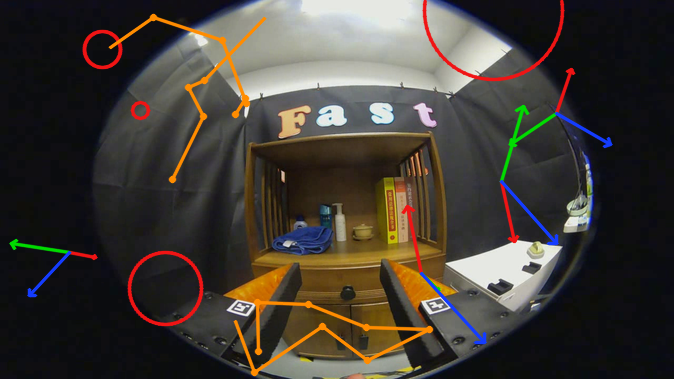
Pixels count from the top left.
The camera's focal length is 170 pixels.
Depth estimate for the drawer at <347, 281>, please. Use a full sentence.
The camera is separated from the drawer at <347, 281> by 16.9 inches.
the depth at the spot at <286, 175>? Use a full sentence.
The depth of the spot at <286, 175> is 34.0 inches.
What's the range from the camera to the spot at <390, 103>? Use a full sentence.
Relative to the camera, the spot at <390, 103> sits at a depth of 54.4 inches.
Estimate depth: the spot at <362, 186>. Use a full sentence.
The distance between the lens and the spot at <362, 186> is 33.7 inches.
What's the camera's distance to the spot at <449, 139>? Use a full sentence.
The distance from the camera to the spot at <449, 139> is 51.0 inches.
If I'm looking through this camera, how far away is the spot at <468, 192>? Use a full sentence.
The distance from the camera to the spot at <468, 192> comes out to 47.6 inches.
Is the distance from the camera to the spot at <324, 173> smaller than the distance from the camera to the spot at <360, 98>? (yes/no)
yes
